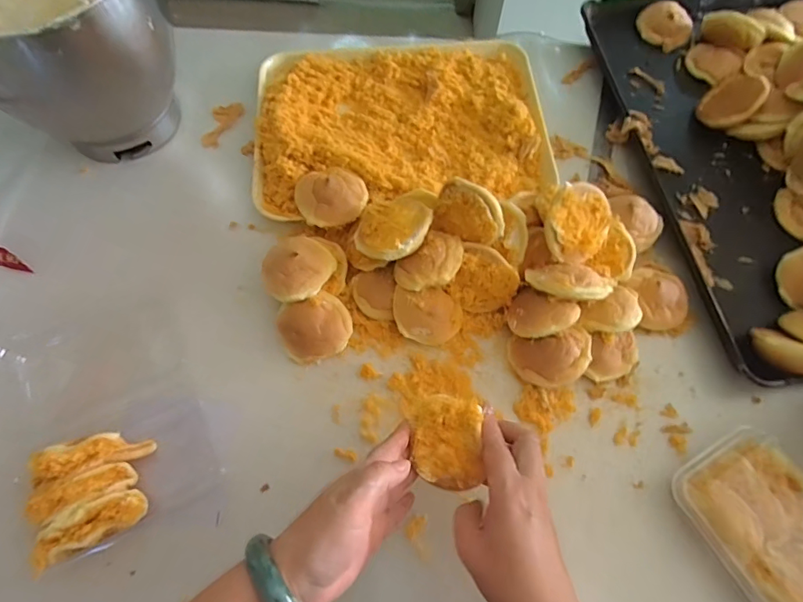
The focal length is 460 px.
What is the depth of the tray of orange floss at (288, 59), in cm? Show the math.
Edge pixels: (255, 141), (541, 101)
True size: about 38.4 cm
Apparent size = sqrt((541 - 255)^2 + (141 - 101)^2) = 289 px
Depth = focal length * true size / apparent size = 460 * 38.4 / 289 = 61.1 cm
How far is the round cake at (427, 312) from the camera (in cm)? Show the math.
Edge pixels: (392, 315), (463, 315)
True size: about 7.6 cm
Apparent size = 463 - 392 = 71 px
Depth = focal length * true size / apparent size = 460 * 7.6 / 71 = 49.2 cm
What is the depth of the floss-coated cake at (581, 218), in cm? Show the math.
Edge pixels: (576, 181), (576, 263)
True size: about 8.7 cm
Apparent size = 263 - 181 = 82 px
Depth = focal length * true size / apparent size = 460 * 8.7 / 82 = 48.8 cm
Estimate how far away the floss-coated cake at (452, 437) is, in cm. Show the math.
Edge pixels: (447, 395), (447, 490)
True size: about 8.0 cm
Apparent size = 490 - 395 = 95 px
Depth = focal length * true size / apparent size = 460 * 8.0 / 95 = 38.7 cm
